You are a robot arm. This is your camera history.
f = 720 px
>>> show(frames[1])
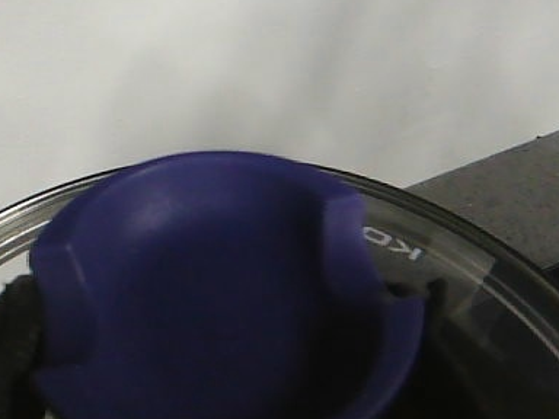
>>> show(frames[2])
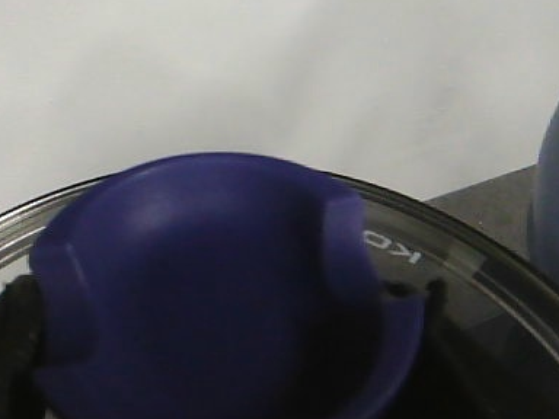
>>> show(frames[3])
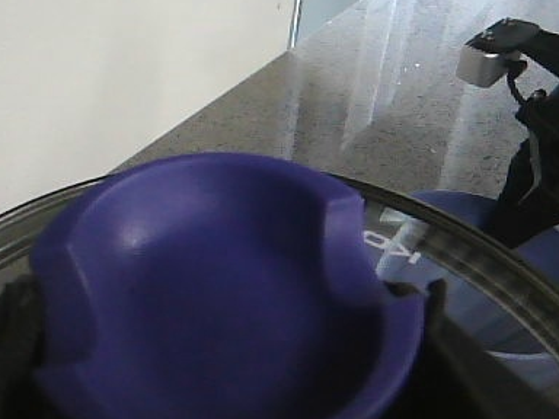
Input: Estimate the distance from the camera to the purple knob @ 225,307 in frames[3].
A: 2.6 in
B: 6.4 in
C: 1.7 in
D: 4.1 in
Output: D
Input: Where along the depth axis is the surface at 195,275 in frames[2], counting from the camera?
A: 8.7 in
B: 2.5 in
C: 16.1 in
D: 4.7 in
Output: D
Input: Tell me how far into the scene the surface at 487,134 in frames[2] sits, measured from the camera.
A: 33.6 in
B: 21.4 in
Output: B
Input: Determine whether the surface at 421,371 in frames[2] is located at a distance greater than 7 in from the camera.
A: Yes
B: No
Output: B
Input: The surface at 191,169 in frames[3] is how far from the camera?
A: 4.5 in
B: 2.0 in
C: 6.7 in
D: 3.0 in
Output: A
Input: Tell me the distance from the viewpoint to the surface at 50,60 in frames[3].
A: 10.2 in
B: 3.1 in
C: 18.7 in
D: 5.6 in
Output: C
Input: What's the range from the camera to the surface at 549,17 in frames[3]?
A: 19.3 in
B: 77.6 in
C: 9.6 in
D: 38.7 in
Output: D
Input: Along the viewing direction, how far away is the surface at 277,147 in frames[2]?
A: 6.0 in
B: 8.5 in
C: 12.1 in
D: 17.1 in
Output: D
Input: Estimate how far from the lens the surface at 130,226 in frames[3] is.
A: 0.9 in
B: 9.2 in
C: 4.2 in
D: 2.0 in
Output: C
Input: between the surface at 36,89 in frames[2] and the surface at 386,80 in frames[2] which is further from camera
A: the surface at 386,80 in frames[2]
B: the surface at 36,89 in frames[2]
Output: A
